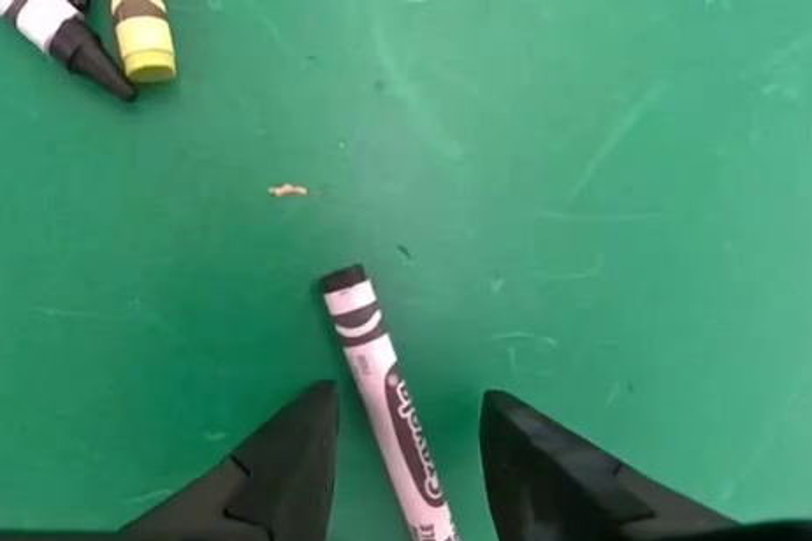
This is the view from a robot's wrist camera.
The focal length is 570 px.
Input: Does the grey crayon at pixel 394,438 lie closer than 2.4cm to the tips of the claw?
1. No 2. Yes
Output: 2
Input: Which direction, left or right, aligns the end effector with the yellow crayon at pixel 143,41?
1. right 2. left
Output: 2
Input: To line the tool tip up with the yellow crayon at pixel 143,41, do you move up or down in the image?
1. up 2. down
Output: 1
